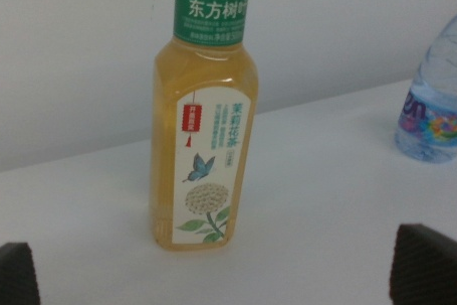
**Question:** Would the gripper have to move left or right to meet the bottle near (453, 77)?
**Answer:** right

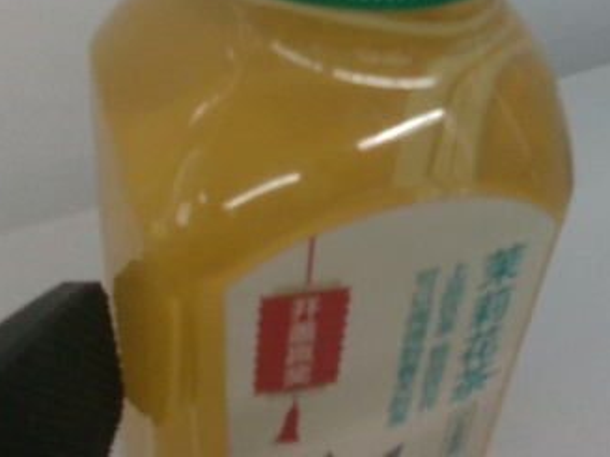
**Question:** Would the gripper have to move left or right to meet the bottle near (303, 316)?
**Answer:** left

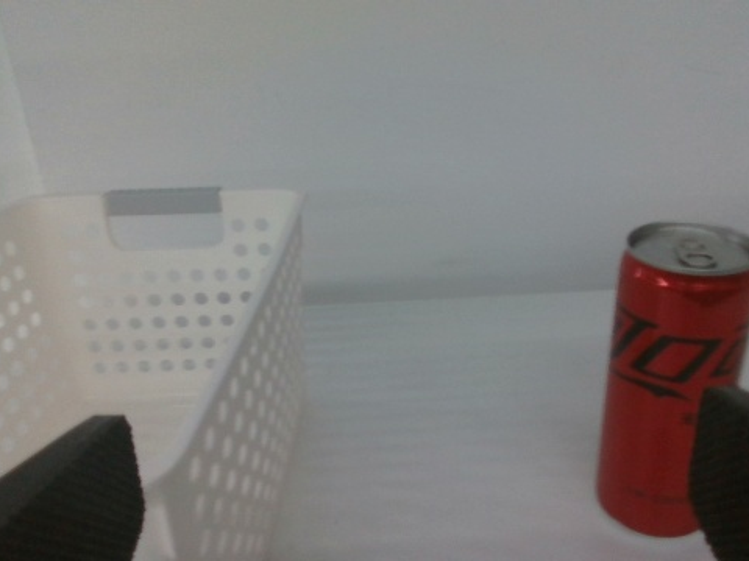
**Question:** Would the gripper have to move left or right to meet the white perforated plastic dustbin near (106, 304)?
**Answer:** left

